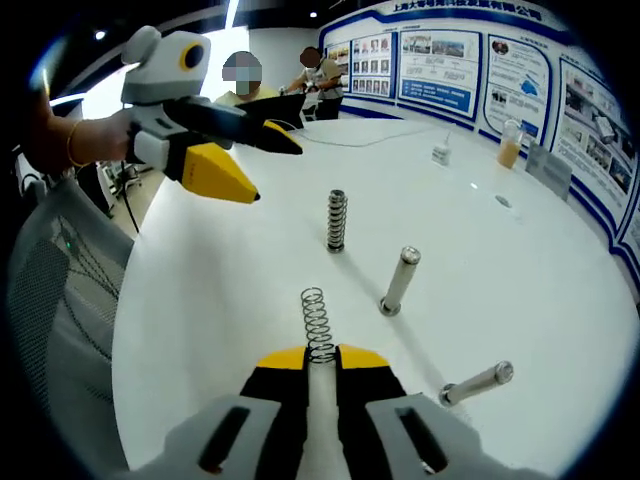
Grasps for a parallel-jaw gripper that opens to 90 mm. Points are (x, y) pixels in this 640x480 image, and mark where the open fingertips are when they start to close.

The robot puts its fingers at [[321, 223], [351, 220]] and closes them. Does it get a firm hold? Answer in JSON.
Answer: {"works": true}

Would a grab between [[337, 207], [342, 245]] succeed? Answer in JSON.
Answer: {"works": true}

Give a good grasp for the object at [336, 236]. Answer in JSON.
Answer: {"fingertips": [[316, 211], [361, 237]]}

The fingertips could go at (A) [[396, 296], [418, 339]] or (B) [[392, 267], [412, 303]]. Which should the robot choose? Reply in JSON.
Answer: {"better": "B", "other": "finger_hits_object"}

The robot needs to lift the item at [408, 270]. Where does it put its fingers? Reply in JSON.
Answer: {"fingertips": [[373, 259], [423, 316]]}

